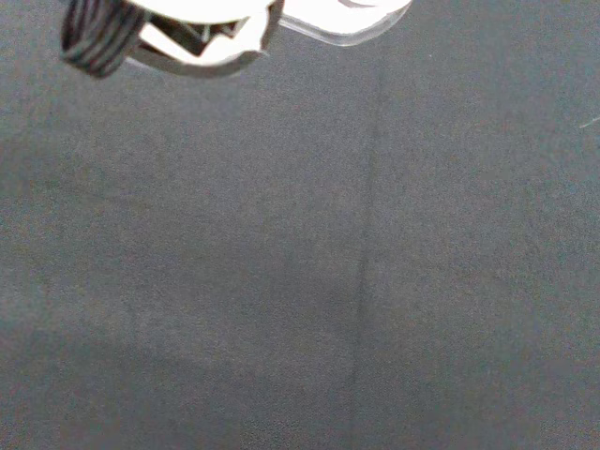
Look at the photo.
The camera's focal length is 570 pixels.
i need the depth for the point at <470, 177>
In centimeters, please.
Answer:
That's 29.1 centimeters.
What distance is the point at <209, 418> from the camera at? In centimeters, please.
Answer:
Its depth is about 21.1 centimeters.
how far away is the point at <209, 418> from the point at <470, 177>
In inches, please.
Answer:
It comes to 6.8 inches.
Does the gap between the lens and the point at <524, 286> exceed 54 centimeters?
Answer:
Nope.
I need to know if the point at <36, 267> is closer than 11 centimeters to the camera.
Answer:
Nope.
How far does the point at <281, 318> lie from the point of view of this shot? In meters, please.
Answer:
About 0.234 meters.
